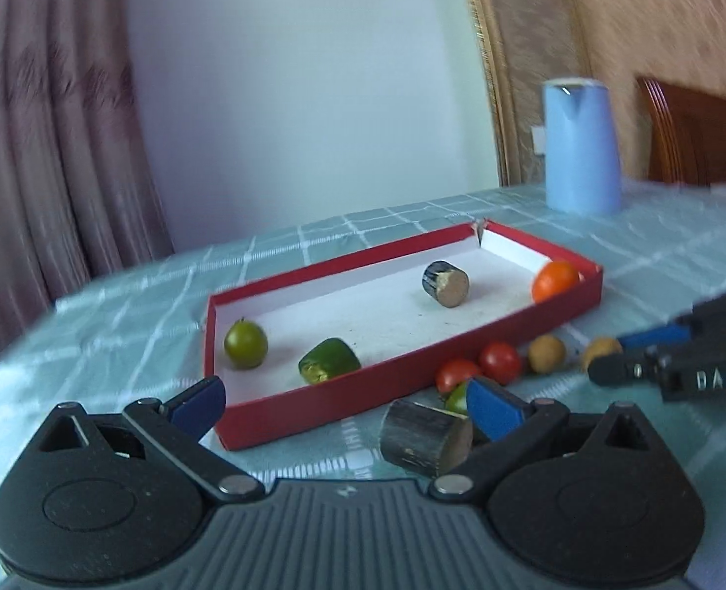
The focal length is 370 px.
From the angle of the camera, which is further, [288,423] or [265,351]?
[265,351]

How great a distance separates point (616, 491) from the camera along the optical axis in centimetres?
4.9

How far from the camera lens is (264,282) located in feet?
1.17

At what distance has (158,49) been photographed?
3.210 ft

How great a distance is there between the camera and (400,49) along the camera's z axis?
39.22 inches

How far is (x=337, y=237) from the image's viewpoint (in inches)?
22.41

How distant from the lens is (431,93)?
41.48 inches

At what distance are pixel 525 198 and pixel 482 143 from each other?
0.54 meters

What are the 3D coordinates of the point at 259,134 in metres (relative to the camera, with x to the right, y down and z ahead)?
(-0.348, -0.549, 1.134)

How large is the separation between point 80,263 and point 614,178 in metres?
1.27

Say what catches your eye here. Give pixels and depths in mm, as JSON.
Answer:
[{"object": "shallow red cardboard tray", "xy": [406, 372], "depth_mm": 210}, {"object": "dark cut cylinder", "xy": [426, 444], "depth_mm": 147}]

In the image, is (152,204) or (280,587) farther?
(152,204)

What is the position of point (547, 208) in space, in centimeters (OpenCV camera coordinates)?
(33.2, -15.2, 58.5)

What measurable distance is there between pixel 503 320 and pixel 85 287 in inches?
29.77

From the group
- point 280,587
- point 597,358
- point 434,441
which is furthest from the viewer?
point 597,358

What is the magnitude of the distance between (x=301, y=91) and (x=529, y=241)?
101.7 cm

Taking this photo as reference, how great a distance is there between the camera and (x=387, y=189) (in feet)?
3.95

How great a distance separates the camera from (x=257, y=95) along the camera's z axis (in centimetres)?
107.8
